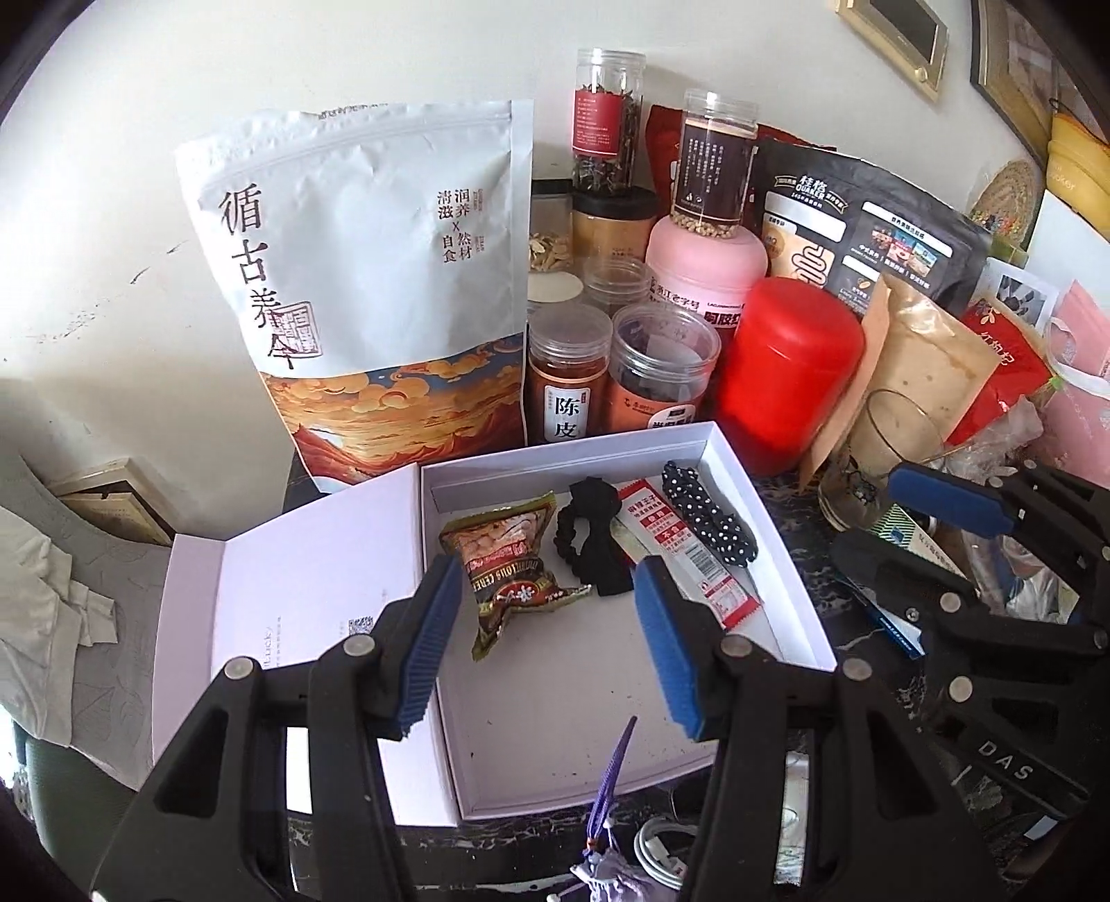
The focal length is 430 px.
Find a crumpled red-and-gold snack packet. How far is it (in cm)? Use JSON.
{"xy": [510, 576], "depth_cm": 23.1}
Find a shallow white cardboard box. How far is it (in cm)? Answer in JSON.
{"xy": [778, 556], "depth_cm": 24.5}
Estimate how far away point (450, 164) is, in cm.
17.1
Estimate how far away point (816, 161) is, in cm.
26.1
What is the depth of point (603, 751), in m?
0.208
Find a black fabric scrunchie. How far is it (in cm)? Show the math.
Location: (590, 538)
Endpoints: (581, 480), (598, 594)
Apparent span = √((598 - 581)² + (594 - 480)²) = 115 px
Real span ≈ 8.4 cm
Depth = focal length · real span / apparent span = 430 · 8.4 / 115 = 31.4 cm
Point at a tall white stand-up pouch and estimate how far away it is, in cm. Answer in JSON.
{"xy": [368, 278], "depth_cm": 19.8}
